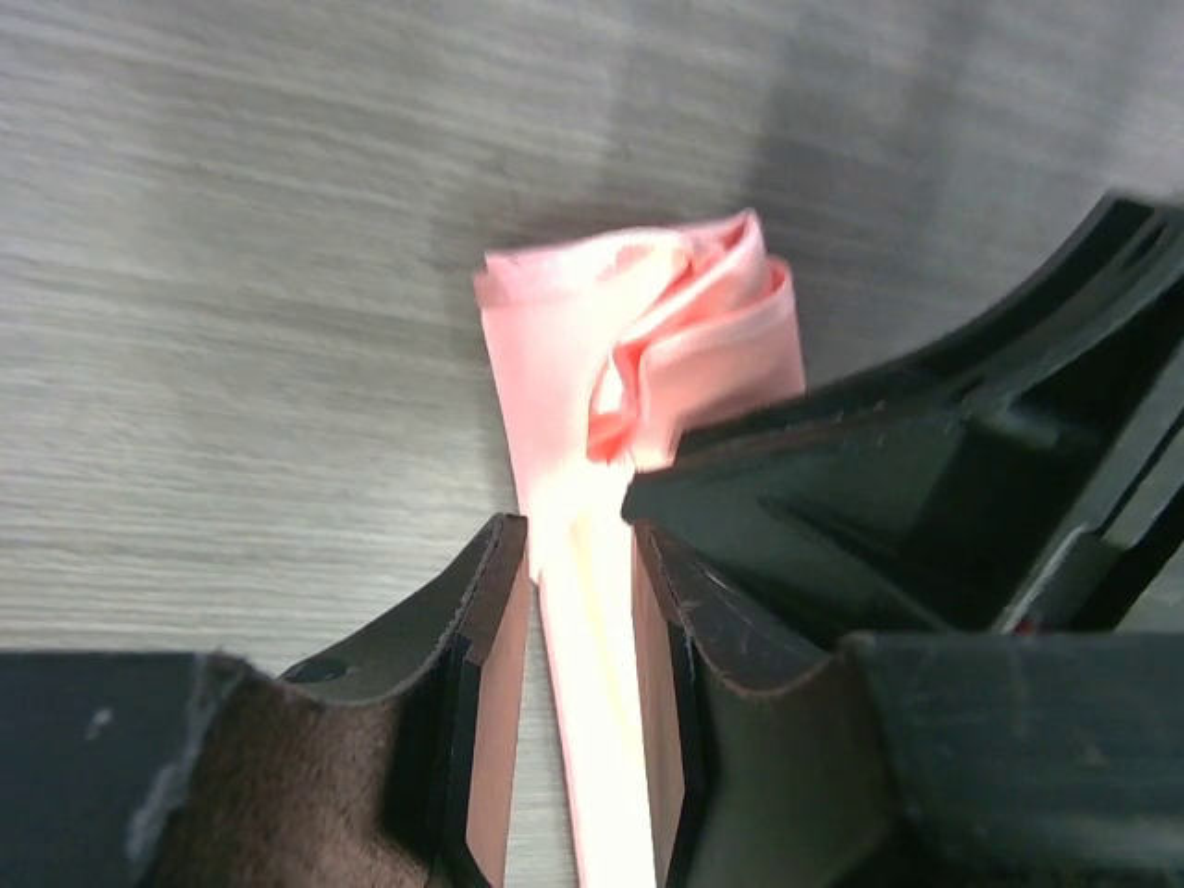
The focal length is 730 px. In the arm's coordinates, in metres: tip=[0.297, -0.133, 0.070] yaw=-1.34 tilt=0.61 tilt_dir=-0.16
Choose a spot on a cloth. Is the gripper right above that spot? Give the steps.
Cloth: pixel (631, 337)
Where the gripper would land: (537, 471)
Error right in the image ≈ 0.022 m
Error up in the image ≈ 0.035 m
Image right, in the arm's axes = (cos(yaw), sin(yaw)) = (cos(-1.34), sin(-1.34)) = (0.229, -0.973)
Image up, in the arm's axes = (-sin(yaw), cos(yaw)) = (0.973, 0.229)
Move = error right × image right + error up × image up = 0.022 × (0.229, -0.973) + 0.035 × (0.973, 0.229) = (0.039, -0.013) m
Goal = tip + move = (0.297, -0.133) + (0.039, -0.013) = (0.336, -0.146) m
Length of the move = √(0.039² + (-0.013)²) = 0.041 m
Lined up (within 0.02 m)? 0.041 ≥ 0.02, so no
